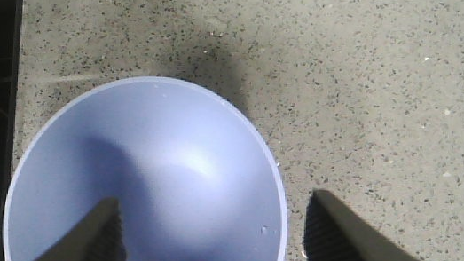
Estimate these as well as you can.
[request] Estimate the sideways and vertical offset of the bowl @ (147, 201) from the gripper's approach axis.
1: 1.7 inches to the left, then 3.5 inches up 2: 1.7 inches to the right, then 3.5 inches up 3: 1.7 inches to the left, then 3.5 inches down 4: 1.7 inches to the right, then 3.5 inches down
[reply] 3
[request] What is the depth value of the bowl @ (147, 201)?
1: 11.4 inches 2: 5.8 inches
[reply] 1
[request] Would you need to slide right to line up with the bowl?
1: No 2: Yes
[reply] 1
